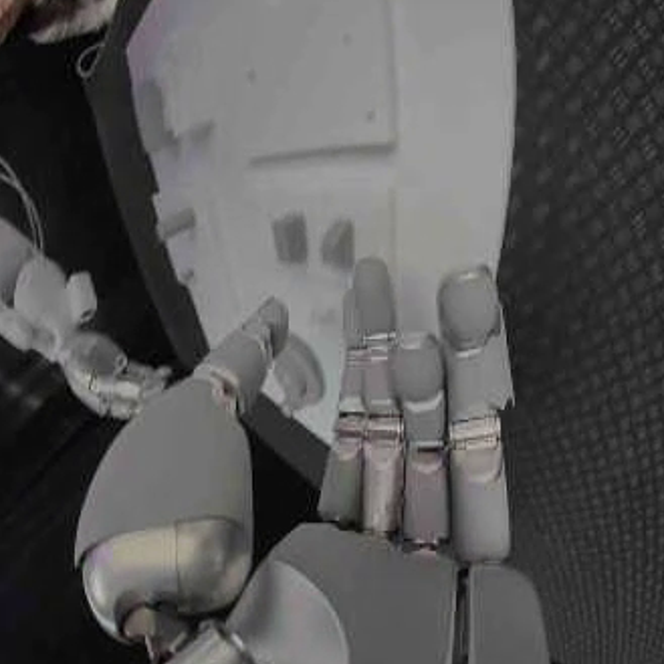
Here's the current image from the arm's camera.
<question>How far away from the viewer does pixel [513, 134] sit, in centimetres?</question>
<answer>8.8 cm.</answer>
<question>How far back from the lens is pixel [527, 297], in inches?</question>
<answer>4.4 in.</answer>
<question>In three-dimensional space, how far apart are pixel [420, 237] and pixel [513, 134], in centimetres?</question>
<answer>5.9 cm.</answer>
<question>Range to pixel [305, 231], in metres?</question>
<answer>0.165 m.</answer>
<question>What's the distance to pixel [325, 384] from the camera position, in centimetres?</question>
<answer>23.8 cm.</answer>
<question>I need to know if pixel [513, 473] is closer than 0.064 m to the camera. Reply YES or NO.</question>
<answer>NO.</answer>
